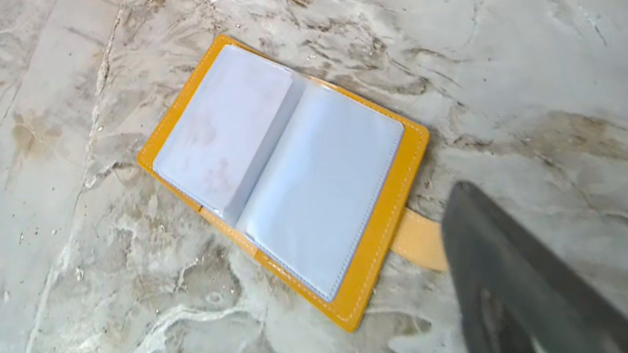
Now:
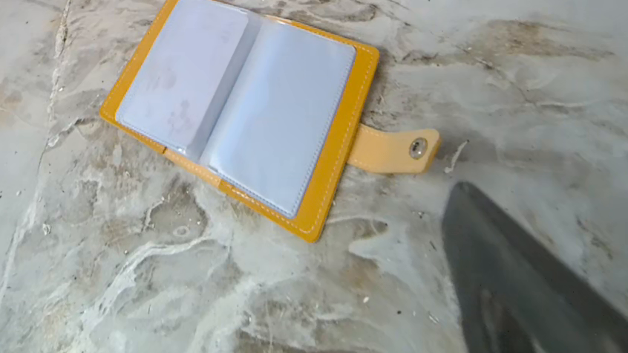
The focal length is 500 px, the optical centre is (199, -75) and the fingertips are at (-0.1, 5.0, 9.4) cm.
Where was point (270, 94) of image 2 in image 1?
[312, 164]
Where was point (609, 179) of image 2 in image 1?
out of view
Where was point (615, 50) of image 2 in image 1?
out of view
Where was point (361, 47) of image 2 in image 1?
[409, 124]
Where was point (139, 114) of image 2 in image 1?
[177, 166]
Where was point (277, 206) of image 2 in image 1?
[314, 287]
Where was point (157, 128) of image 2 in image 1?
[194, 184]
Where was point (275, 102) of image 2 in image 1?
[316, 173]
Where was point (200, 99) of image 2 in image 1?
[240, 159]
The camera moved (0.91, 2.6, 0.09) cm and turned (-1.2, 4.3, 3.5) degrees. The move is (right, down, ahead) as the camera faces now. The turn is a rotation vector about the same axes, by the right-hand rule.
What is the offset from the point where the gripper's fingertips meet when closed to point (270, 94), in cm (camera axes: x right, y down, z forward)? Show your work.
Same point in image 1: (312, 164)
Lens distortion: small, but non-square pixels can throw off triangulation
Depth by eye ≈ 29.6 cm
Right of the camera ≈ 4.3 cm
Down from the camera ≈ 9.4 cm
From the fingertips = (right, down, depth) - fingertips = (4.3, 9.4, 29.6) - (-0.1, 5.0, 9.4) = (4.4, 4.4, 20.2) cm
Between the fingers? no
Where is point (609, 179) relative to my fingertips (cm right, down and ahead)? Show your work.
Same point in image 1: out of view, so can't triangulate
Depth by eye ≈ 22.3 cm
Right of the camera ≈ 18.4 cm
Down from the camera ≈ 10.6 cm
From the fingertips = (right, down, depth) - fingertips = (18.4, 10.6, 22.3) - (-0.1, 5.0, 9.4) = (18.5, 5.6, 12.9) cm
Between the fingers? no
